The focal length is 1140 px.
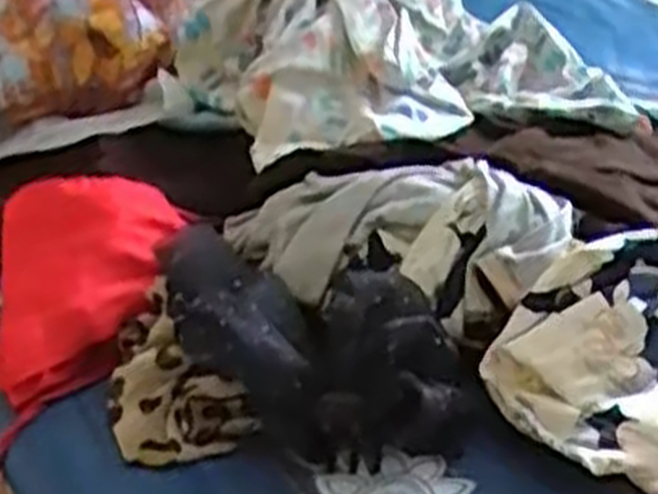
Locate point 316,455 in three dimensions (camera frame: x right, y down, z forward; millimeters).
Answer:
(-7, 121, 662)

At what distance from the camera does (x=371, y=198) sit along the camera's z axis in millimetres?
718

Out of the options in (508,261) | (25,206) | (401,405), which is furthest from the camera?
(25,206)

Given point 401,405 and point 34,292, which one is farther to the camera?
point 34,292

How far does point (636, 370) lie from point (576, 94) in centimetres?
36.9

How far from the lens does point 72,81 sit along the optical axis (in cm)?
89.4

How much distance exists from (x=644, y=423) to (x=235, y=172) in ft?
1.15

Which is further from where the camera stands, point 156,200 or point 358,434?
point 156,200

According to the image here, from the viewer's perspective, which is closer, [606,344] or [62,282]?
[606,344]

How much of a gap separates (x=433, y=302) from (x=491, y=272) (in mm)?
41

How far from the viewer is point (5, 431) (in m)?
0.70

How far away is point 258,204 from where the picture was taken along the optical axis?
0.78 metres

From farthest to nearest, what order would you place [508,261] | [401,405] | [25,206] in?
[25,206], [508,261], [401,405]

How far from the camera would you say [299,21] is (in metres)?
0.90

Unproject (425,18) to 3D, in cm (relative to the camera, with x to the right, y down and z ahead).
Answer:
(7.3, -17.4, 86.2)

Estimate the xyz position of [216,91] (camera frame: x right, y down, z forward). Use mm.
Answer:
(-88, -122, 901)

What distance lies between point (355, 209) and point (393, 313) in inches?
4.24

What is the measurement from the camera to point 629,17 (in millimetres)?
1172

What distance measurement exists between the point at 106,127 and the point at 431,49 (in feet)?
0.87

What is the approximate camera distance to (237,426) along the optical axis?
678mm

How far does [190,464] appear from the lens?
665 mm

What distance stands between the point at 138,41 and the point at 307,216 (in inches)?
9.27

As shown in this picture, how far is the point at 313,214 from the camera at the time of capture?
2.396 feet
